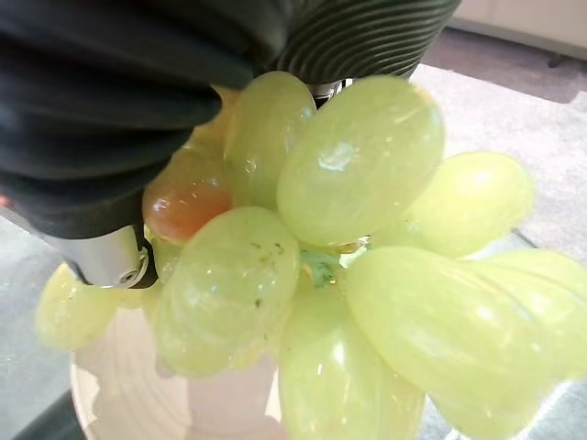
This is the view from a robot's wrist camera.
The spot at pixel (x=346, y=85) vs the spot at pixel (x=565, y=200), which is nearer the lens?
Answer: The spot at pixel (x=346, y=85).
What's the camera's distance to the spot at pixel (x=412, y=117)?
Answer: The spot at pixel (x=412, y=117) sits about 6.0 cm away.
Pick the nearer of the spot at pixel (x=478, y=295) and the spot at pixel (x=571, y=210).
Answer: The spot at pixel (x=478, y=295).
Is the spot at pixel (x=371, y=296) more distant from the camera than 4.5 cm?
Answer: Yes
